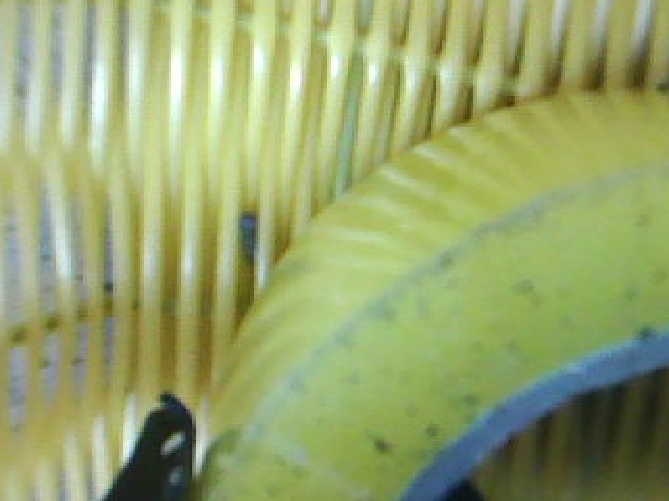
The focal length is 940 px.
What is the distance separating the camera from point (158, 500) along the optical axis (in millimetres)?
89

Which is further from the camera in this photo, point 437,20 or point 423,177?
point 437,20

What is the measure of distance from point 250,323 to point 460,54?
1.99 inches

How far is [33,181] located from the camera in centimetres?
12.6

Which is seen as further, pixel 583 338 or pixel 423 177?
pixel 423 177

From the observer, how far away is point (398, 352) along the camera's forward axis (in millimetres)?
75

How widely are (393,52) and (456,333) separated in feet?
0.23

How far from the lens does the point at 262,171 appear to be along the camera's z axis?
0.461 feet

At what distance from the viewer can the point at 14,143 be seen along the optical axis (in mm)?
122

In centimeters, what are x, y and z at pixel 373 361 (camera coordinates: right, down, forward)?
(0.3, 0.9, 7.6)

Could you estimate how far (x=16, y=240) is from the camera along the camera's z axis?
4.94 inches

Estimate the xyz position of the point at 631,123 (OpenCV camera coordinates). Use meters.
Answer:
(0.027, -0.012, 0.090)

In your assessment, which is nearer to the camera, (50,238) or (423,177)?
(423,177)

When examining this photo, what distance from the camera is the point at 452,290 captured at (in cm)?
7.4

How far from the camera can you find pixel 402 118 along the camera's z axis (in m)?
0.14

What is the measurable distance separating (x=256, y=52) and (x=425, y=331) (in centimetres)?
7.2

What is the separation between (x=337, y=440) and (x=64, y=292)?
0.07 m

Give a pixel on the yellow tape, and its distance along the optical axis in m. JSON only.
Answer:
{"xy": [456, 279], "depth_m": 0.074}
